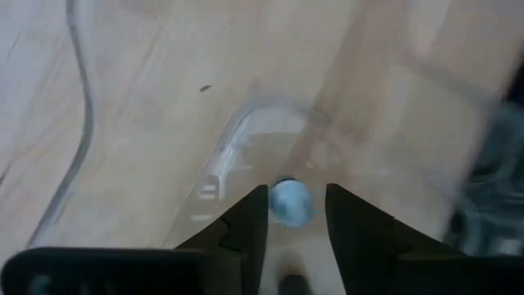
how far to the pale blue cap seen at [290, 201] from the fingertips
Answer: roughly 7mm
